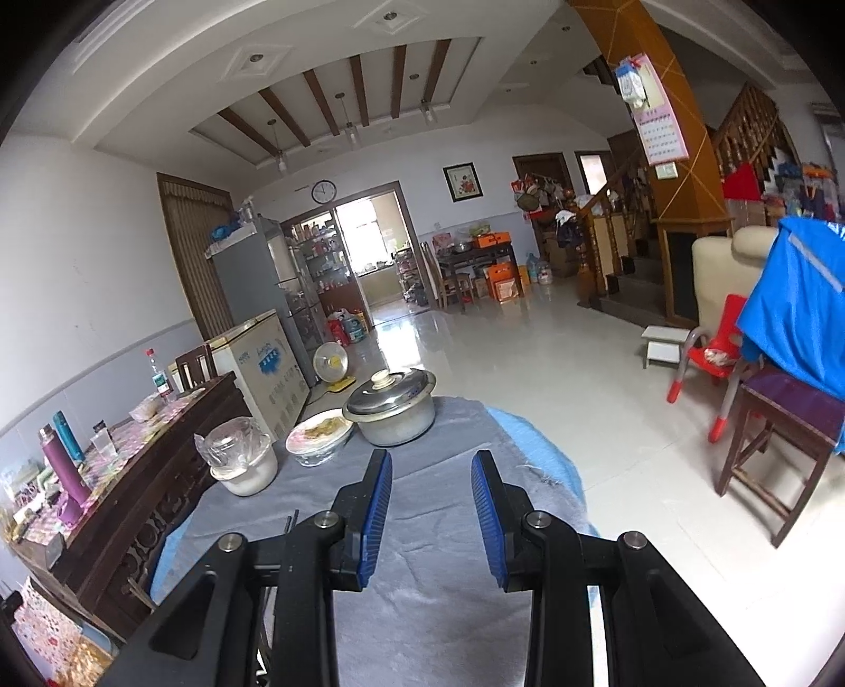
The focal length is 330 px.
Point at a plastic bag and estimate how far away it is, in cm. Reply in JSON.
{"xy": [238, 442], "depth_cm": 62.5}
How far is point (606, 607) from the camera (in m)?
0.058
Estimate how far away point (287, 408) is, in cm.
228.8
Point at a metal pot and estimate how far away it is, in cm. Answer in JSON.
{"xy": [391, 409], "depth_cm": 65.5}
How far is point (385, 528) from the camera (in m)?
0.477
